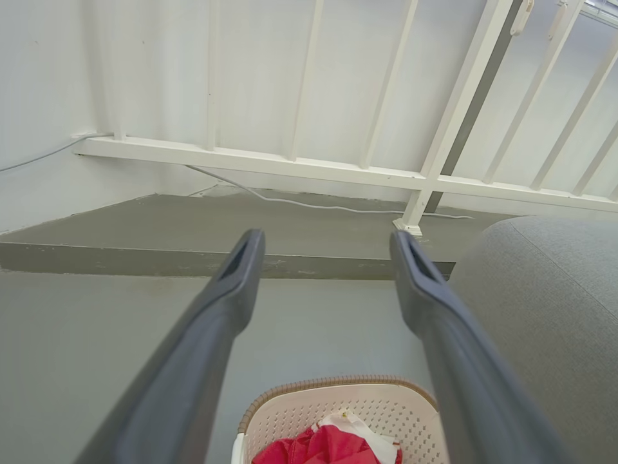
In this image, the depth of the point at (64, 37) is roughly 538 millimetres.
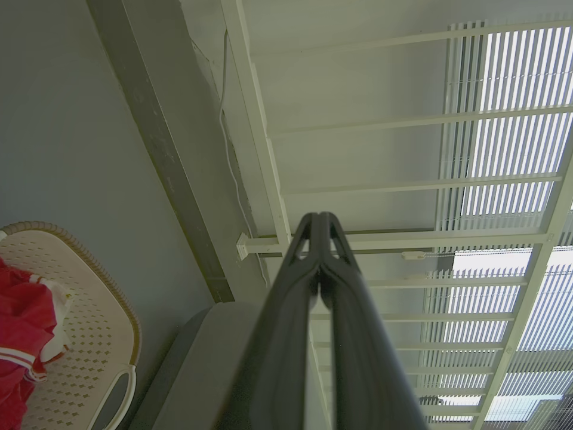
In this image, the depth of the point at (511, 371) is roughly 1343 millimetres.
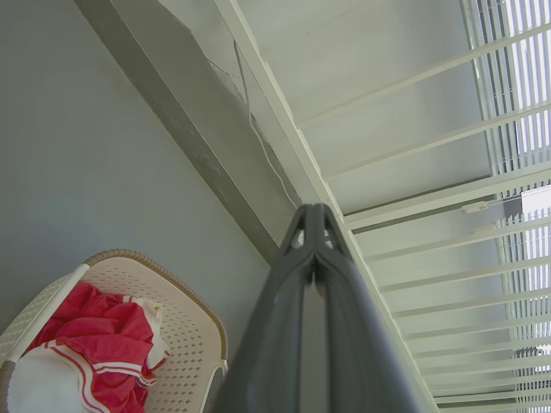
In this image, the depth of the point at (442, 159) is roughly 913 millimetres.
